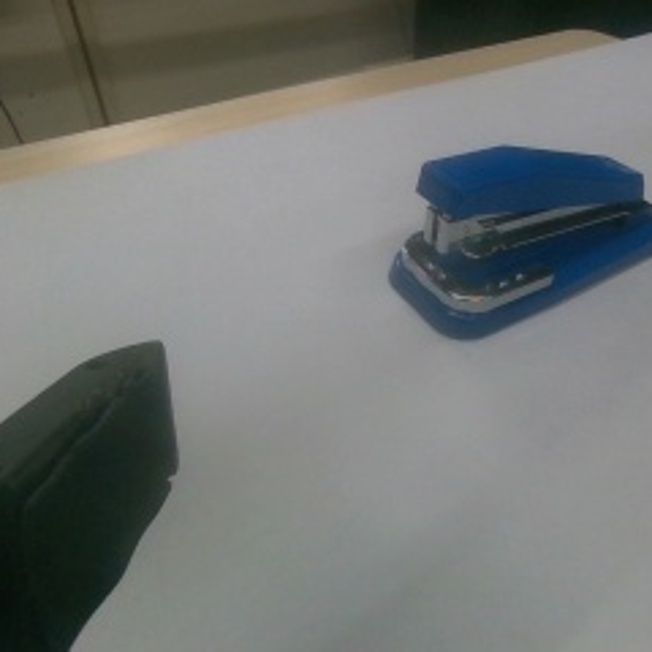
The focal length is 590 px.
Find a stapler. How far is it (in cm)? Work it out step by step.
Pixel: (544, 224)
Opposite edges: (392, 282), (625, 166)
Size in the image = sqrt((625 - 392)^2 + (282 - 166)^2) = 260 px
True size: about 11.6 cm
Depth = focal length * true size / size in the image = 590 * 11.6 / 260 = 26.3 cm
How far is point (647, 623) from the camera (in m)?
0.15
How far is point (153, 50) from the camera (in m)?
1.34
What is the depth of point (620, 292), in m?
0.26
